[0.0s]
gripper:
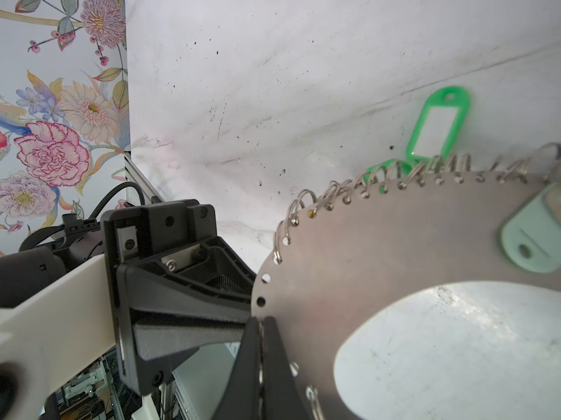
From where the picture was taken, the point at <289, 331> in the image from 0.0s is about 105 mm away.
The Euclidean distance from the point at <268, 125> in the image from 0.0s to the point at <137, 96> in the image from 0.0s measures 401 mm.
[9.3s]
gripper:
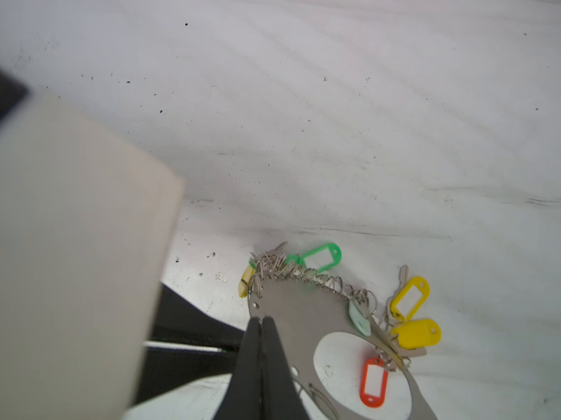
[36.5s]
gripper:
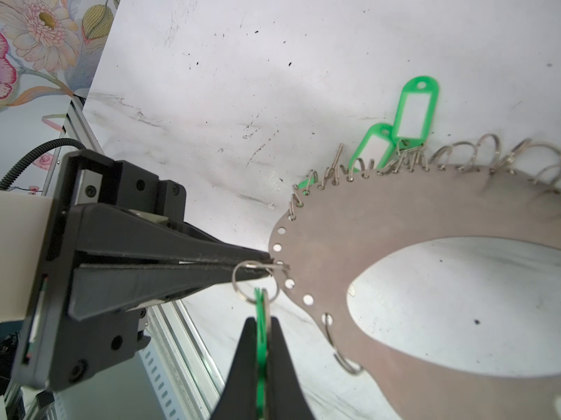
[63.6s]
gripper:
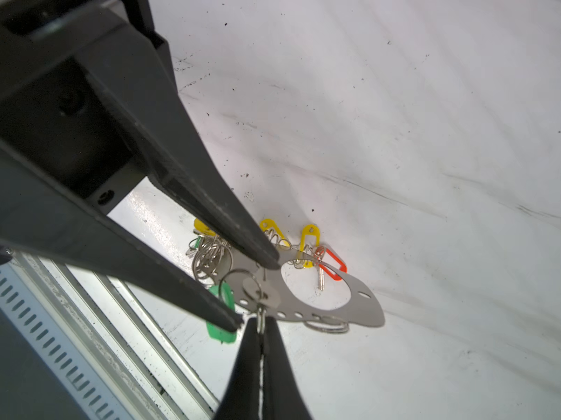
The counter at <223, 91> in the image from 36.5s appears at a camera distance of 255 mm.
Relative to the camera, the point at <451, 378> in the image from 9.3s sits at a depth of 256 mm.
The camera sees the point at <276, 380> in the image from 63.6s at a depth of 66 mm.
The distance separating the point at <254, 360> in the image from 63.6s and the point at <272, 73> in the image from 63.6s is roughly 283 mm.
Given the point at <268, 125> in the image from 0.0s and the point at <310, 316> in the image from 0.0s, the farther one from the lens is the point at <268, 125> in the image from 0.0s.
